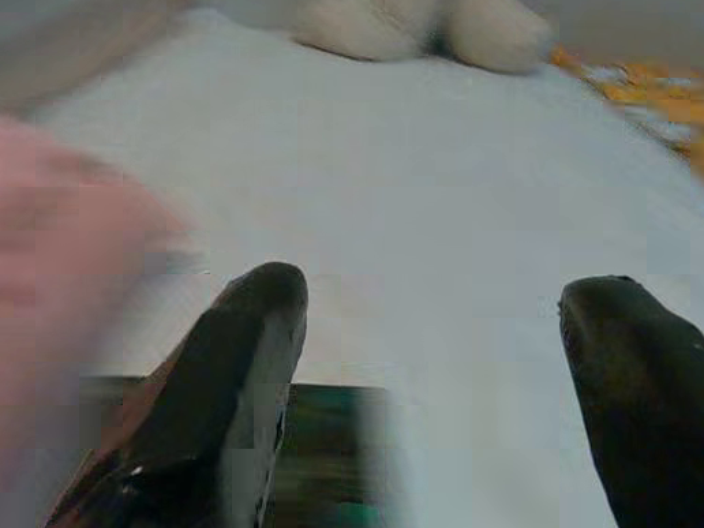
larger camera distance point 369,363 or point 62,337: point 369,363
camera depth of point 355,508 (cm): 25.6
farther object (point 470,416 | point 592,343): point 470,416
